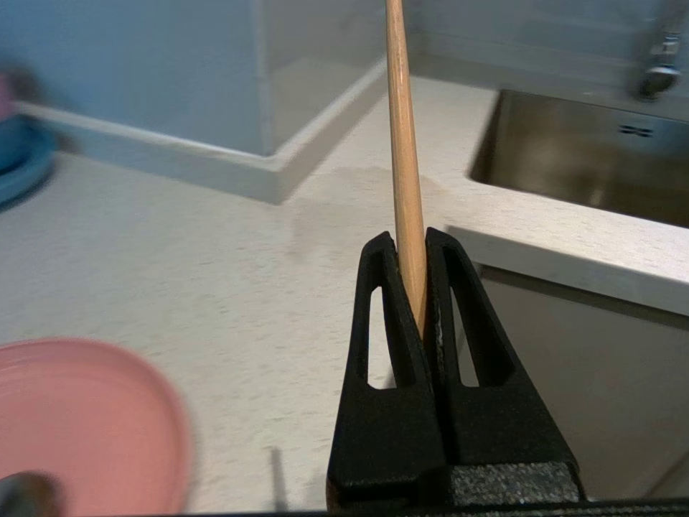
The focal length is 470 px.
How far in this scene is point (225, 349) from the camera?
347mm

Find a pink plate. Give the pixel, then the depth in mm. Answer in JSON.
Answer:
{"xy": [53, 424], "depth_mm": 294}

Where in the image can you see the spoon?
(7, 497)

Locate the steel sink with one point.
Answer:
(634,172)

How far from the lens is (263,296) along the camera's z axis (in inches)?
15.42

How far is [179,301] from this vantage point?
0.387 m

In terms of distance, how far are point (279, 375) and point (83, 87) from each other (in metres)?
0.398

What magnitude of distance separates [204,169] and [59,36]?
188mm

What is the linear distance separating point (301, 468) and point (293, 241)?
0.729ft

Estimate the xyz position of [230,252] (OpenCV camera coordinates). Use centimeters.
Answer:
(-10.4, -0.6, 43.7)

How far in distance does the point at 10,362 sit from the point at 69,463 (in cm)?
8.6

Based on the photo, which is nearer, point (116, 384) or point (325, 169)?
point (116, 384)

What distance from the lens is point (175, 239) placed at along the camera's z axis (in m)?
0.452

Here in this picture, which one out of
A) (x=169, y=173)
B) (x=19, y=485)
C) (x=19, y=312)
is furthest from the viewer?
(x=169, y=173)

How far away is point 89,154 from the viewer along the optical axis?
56.3cm

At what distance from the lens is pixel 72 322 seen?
1.204 feet

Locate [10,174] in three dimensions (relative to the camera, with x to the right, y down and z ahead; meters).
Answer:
(-0.339, -0.085, 0.498)

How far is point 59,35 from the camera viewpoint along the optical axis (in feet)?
1.589

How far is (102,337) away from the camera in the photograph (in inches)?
13.93

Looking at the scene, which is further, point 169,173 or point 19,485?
point 169,173
